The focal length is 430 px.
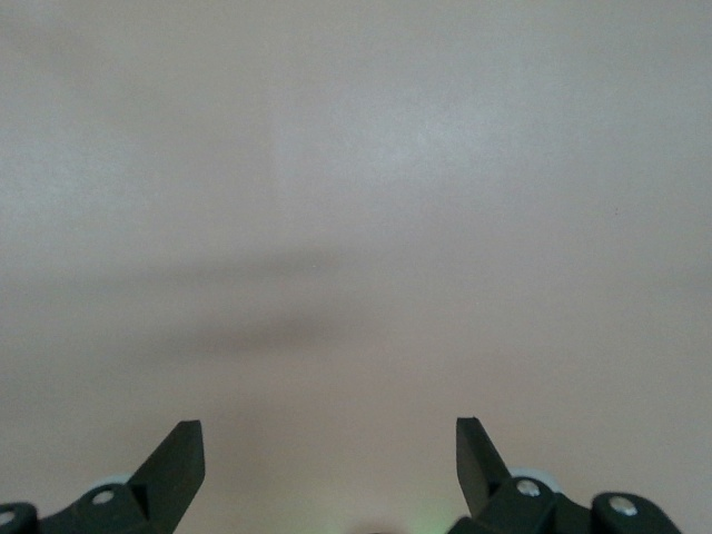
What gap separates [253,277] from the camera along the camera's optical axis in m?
0.615

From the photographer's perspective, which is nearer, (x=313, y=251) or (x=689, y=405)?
(x=313, y=251)

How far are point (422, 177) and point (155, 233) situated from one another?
0.381 meters

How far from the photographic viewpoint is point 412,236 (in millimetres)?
606

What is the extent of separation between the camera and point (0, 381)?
64.0cm

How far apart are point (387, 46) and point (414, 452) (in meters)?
0.587

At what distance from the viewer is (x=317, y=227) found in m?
0.603

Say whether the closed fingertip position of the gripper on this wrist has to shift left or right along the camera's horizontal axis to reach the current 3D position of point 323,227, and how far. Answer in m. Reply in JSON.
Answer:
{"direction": "left", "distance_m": 0.039}

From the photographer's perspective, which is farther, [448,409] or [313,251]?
[448,409]

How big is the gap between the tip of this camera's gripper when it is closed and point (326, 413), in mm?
517

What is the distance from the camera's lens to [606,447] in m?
0.667

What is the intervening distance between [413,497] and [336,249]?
16.30 inches

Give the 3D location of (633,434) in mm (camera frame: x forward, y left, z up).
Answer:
(663, -427, -258)

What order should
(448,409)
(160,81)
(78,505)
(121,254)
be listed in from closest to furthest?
(78,505), (160,81), (121,254), (448,409)

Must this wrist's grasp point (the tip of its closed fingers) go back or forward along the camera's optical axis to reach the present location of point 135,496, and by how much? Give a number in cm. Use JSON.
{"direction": "back", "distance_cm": 5.2}

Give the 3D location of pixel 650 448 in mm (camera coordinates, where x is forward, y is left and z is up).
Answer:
(667, -456, -282)

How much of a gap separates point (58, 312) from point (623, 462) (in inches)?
35.04

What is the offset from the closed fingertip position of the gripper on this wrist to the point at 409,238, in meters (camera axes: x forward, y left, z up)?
(0.442, -0.083, 0.102)

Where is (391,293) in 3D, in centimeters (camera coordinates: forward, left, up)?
(62.0, -4.6, -3.5)

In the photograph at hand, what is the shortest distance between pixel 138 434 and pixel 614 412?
28.86 inches

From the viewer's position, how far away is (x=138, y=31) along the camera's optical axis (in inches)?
21.83

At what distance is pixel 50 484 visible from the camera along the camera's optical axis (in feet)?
2.202

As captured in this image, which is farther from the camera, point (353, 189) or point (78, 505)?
point (353, 189)

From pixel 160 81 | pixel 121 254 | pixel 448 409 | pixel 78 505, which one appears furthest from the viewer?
pixel 448 409

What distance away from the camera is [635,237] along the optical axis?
0.607 metres

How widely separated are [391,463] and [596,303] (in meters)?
0.393

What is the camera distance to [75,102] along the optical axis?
570 mm
